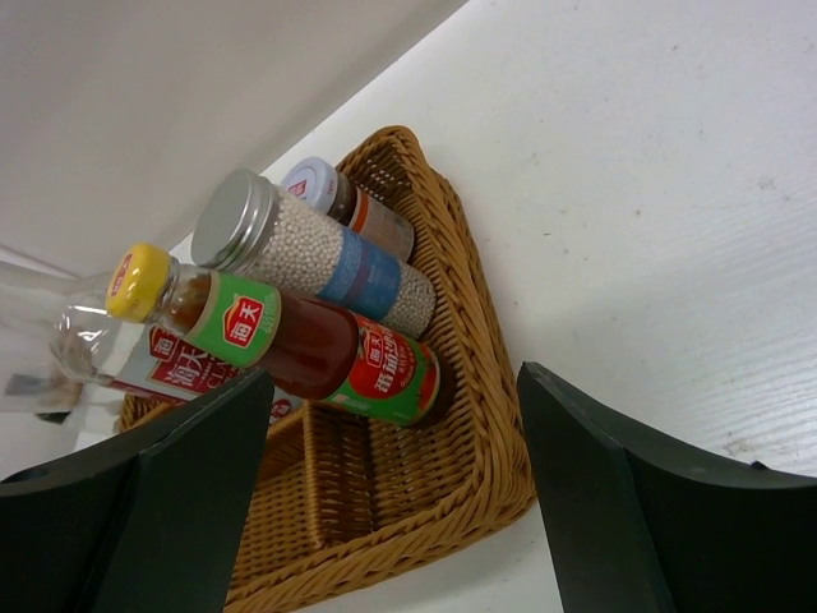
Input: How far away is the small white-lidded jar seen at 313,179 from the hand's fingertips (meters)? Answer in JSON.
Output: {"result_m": 0.217}
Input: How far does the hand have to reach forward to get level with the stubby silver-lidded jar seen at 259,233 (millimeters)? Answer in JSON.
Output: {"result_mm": 112}
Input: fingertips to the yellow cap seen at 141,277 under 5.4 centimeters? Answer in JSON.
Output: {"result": false}
